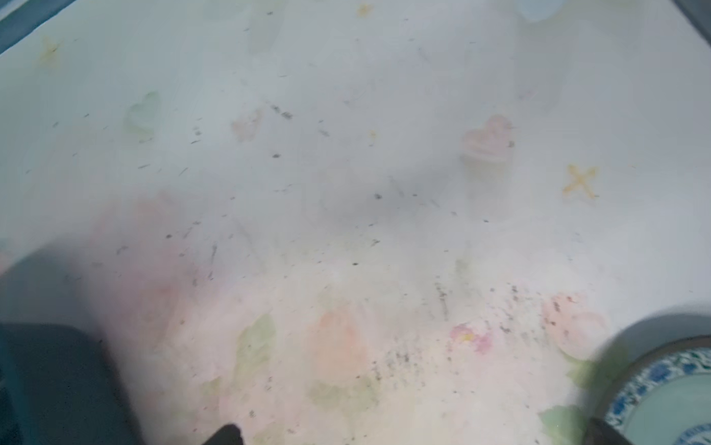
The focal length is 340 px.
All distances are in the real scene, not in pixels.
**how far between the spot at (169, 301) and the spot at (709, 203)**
approx. 0.391 m

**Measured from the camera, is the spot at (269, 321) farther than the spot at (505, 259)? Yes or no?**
yes

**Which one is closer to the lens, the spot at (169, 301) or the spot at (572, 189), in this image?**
the spot at (572, 189)

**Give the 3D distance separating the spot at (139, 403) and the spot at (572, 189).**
approx. 0.352 m

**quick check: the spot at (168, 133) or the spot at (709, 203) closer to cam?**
the spot at (709, 203)

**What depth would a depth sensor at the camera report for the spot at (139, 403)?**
approx. 0.286 m

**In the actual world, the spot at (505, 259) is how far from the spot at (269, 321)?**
approx. 0.176 m

